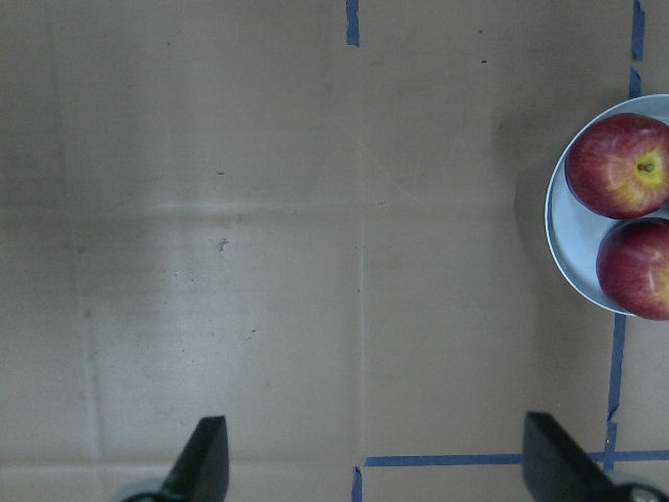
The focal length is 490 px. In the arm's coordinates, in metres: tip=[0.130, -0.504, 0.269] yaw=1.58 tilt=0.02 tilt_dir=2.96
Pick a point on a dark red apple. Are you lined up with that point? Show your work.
Dark red apple: pixel (617, 164)
Spot straight below the gripper: (351, 293)
Offset right in the picture ≈ 0.187 m
Offset up in the picture ≈ 0.100 m
Picture right, in the arm's axes = (cos(yaw), sin(yaw)) = (cos(1.58), sin(1.58)) = (-0.009, 1.000)
Picture up, in the arm's axes = (-sin(yaw), cos(yaw)) = (-1.000, -0.009)
Move = offset right * picture right + offset up * picture up = 0.187 * (-0.009, 1.000) + 0.100 * (-1.000, -0.009) = (-0.102, 0.186) m
Target = tip + move = (0.130, -0.504) + (-0.102, 0.186) = (0.028, -0.318) m
Distance to move = sqrt((-0.102)^2 + 0.186^2) = 0.212 m
Lined up (within 0.02 m)? 0.212 >= 0.02, so no
